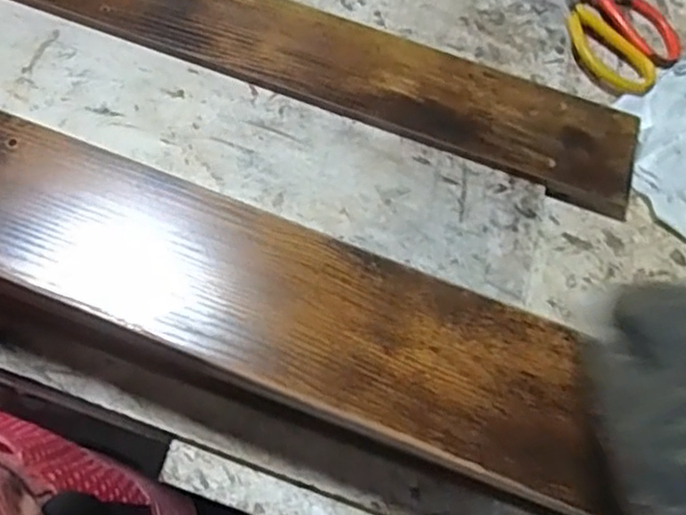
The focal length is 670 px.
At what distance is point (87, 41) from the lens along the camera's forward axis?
517 mm

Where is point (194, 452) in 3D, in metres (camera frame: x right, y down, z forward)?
(-0.102, 0.130, 0.456)

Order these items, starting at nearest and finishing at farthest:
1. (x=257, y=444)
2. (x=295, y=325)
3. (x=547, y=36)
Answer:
1. (x=295, y=325)
2. (x=257, y=444)
3. (x=547, y=36)

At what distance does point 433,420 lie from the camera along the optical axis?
1.125 ft

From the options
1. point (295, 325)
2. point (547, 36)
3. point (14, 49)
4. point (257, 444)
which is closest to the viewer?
point (295, 325)

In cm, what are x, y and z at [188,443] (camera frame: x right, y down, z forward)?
(-10.4, 12.1, 44.6)

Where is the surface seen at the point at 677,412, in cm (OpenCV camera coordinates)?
(11.1, 5.0, 25.0)

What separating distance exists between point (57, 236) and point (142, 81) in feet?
0.739

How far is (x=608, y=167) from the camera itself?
554 mm

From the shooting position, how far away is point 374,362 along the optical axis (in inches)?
13.58

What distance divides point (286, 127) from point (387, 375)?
0.833 ft

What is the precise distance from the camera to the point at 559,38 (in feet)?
1.992

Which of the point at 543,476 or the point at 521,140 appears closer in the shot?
the point at 543,476

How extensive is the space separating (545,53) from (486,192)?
0.502 ft

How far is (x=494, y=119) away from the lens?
552 mm

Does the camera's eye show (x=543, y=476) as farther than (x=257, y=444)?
No

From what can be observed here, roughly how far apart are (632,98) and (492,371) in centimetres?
36.3

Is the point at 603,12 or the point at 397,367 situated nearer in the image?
the point at 397,367

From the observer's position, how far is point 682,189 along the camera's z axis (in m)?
0.585

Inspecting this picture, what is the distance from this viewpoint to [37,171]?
0.340 metres

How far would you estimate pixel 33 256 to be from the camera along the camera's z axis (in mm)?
328

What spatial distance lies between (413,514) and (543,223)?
24.4 cm

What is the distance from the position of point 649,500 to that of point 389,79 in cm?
38.0
